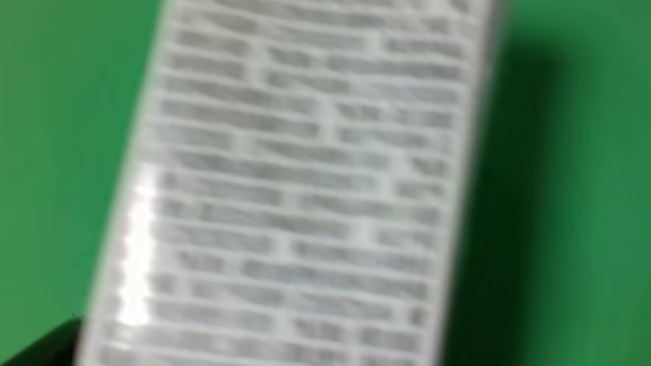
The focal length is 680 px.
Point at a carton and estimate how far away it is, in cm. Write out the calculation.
Location: (306, 211)
Opposite edges: (125, 161), (459, 218)
Size in the image = √((459 − 125)² + (218 − 161)²) = 339 px
Real size ≈ 4.0 cm
Depth = focal length × real size ÷ size in the image = 680 × 4.0 ÷ 339 = 8.0 cm
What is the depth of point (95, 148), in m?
0.143
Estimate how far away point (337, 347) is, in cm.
7.7
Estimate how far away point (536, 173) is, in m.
0.142
